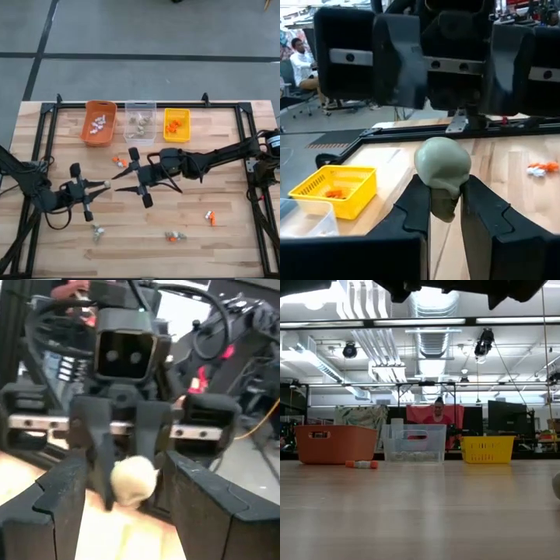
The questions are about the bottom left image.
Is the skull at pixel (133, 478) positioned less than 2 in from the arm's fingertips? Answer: yes
